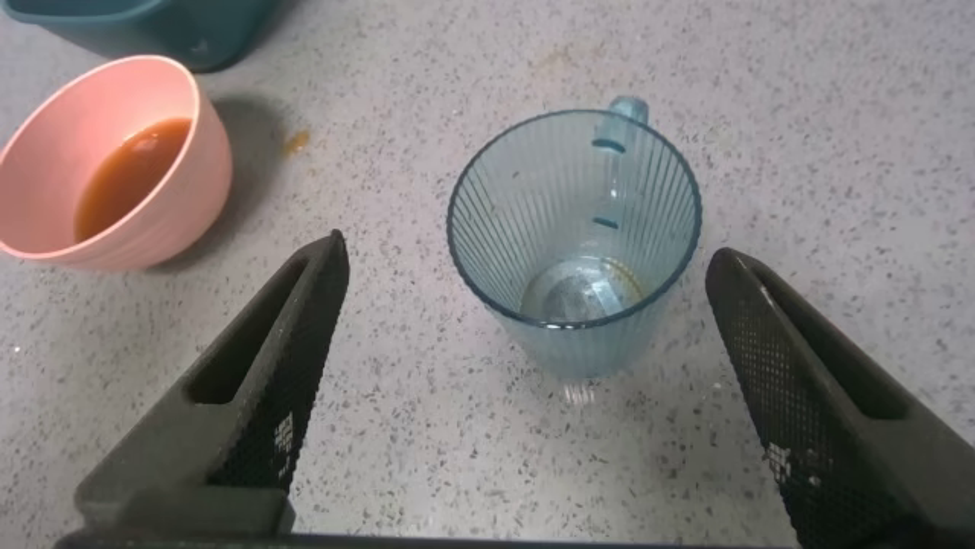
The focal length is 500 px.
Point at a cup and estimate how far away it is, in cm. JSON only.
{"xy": [573, 211], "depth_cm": 23.6}
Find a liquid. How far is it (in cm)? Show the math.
Position in the image: (130, 173)
Opposite edges: (75, 229), (184, 119)
Apparent size = √((184 - 75)² + (229 - 119)²) = 155 px
Physical size ≈ 10.6 cm
Depth = focal length × physical size / apparent size = 500 × 10.6 / 155 = 34.2 cm
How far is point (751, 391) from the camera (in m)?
0.10
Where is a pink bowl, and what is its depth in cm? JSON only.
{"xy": [140, 90], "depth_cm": 33.6}
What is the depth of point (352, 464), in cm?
25.6
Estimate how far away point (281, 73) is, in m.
0.40
